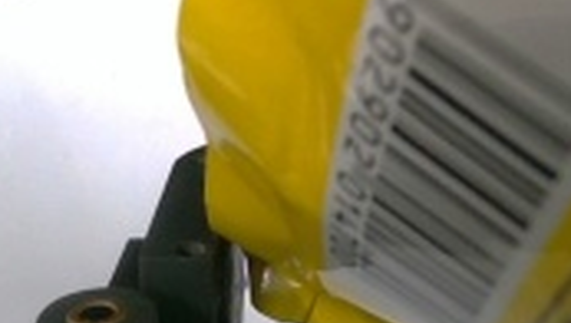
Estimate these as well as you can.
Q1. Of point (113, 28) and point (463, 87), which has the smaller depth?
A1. Point (463, 87).

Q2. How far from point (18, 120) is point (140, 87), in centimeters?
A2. 6 centimeters.

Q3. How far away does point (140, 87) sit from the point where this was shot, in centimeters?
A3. 32 centimeters.

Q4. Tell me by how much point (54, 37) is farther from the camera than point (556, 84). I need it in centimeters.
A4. 31 centimeters.

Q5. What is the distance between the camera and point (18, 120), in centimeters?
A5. 32 centimeters.

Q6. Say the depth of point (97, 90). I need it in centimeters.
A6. 33 centimeters.

